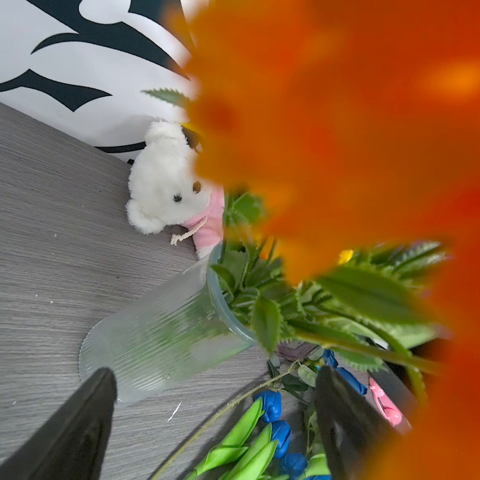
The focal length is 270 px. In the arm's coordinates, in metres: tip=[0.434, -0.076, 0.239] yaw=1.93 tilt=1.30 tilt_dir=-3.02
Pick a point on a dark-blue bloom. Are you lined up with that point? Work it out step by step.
Dark-blue bloom: pixel (271, 397)
Where the gripper would land if it went straight down: (43, 446)
Offset right in the image ~ 0.268 m
Offset up in the image ~ 0.065 m
Image right, in the arm's axes = (cos(yaw), sin(yaw)) = (cos(1.93), sin(1.93)) = (-0.352, 0.936)
Image up, in the arm's axes = (-sin(yaw), cos(yaw)) = (-0.936, -0.352)
Move = offset right * image right + offset up * image up = 0.268 * (-0.352, 0.936) + 0.065 * (-0.936, -0.352) = (-0.155, 0.228) m
Target = tip + move = (0.434, -0.076) + (-0.155, 0.228) = (0.279, 0.152) m
Distance to move = sqrt((-0.155)**2 + 0.228**2) = 0.276 m
Lined up (within 0.02 m)? 0.276 >= 0.02, so no
